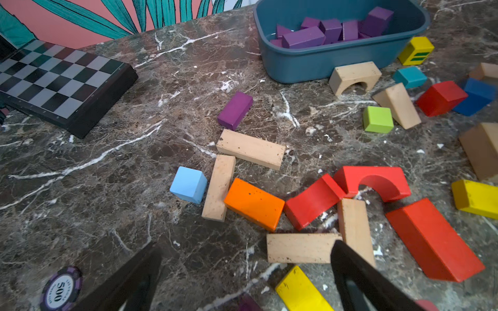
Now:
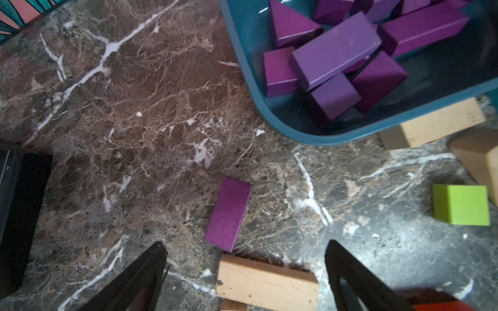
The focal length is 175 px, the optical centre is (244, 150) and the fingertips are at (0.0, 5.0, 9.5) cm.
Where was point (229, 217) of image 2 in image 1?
[236, 108]
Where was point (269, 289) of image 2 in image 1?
[252, 145]
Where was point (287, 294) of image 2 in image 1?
[263, 149]
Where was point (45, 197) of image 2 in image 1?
[124, 96]
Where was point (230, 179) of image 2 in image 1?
[240, 93]
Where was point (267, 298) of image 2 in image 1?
[250, 150]
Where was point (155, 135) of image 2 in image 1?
[201, 76]
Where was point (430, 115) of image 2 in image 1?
[352, 66]
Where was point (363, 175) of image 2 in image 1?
[320, 105]
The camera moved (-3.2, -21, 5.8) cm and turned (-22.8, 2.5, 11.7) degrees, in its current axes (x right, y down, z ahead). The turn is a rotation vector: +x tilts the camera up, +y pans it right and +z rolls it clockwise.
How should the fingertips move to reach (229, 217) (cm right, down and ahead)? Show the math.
Same point in image 1: (236, 108)
Lens distortion: small
With the camera's turn undone = (236, 108) rotated by (22.8, -2.5, -11.7) degrees = (208, 26)
Shift in y = 26 − 217 = -191 px
Pixels from centre = 26 − 150 = -124 px
Depth = (focal length × move down − pixels from centre × move ahead) / shift = (175 × (-21) − (-124) × 5.8) / (-191) = (-3675 − (-719.2)) / (-191) = -2955.8 / (-191) = 15.5 cm
Right of the camera ≈ -1.3 cm
Down from the camera ≈ 5.6 cm
From the fingertips = (right, down, depth) − fingertips = (-1.3, 5.6, 15.5) − (0.0, 5.0, 9.5) = (-1.3, 0.6, 6.0) cm
Between the fingers? no
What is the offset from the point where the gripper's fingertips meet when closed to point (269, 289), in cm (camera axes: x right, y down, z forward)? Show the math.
Same point in image 1: (252, 145)
Lens distortion: small
With the camera's turn undone = (252, 145) rotated by (22.8, -2.5, -11.7) degrees = (236, 70)
Shift in y = 70 − 289 = -219 px
Pixels from centre = 70 − 150 = -80 px
Depth = (focal length × move down − pixels from centre × move ahead) / shift = (175 × (-21) − (-80) × 5.8) / (-219) = (-3675 − (-464)) / (-219) = -3211 / (-219) = 14.7 cm
Right of the camera ≈ 2.1 cm
Down from the camera ≈ 10.9 cm
From the fingertips = (right, down, depth) − fingertips = (2.1, 10.9, 14.7) − (0.0, 5.0, 9.5) = (2.1, 5.9, 5.2) cm
Between the fingers? no
